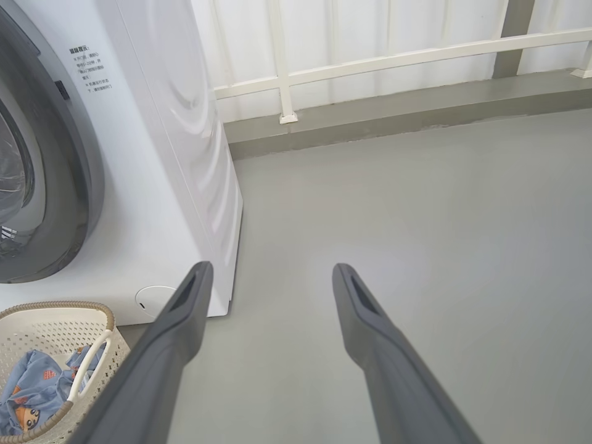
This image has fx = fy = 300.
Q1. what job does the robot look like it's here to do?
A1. probably laundry

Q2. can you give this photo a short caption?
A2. a gripper reaches over a grey floor beside a washing machine and a basket of clothes.

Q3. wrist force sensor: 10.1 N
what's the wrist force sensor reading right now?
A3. 10.1 N

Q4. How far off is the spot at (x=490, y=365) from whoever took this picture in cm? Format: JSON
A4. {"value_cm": 48.1}

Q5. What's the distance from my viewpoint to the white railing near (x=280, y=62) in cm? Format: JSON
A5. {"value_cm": 107.9}

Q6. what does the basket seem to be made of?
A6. plastic

